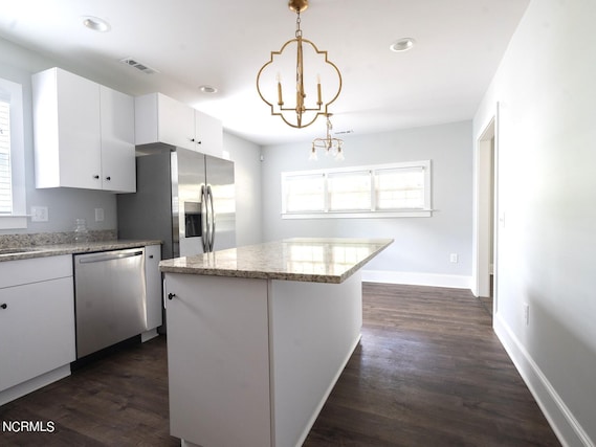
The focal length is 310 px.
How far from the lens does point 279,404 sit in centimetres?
129

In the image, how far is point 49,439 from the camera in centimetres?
156

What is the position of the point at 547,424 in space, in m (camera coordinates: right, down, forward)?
(1.29, 1.04, 1.63)

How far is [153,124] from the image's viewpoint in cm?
290

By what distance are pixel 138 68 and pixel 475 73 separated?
3097mm

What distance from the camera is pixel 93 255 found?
229 centimetres

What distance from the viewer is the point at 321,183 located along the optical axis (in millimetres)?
5500

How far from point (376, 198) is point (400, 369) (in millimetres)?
3283

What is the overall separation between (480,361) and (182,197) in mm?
2800

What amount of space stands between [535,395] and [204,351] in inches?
75.8

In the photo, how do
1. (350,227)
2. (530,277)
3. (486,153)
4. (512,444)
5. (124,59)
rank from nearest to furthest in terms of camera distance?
1. (512,444)
2. (530,277)
3. (124,59)
4. (486,153)
5. (350,227)

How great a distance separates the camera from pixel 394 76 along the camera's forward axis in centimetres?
302

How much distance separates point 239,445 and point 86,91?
2.75 m

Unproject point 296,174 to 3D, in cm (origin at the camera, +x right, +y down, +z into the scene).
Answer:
(-2, -88, 561)

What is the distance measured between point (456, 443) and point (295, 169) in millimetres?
4671

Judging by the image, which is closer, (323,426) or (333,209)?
(323,426)

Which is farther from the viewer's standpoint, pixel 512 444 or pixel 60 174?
pixel 60 174

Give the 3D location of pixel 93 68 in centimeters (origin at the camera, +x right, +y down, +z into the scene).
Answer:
(-181, -137, 276)

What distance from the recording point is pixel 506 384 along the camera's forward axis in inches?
79.2

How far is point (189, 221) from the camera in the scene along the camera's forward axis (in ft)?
9.94

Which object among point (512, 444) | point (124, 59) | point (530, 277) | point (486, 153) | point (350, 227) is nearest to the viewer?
point (512, 444)

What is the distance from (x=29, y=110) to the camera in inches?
96.1

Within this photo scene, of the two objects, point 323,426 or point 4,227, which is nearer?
point 323,426
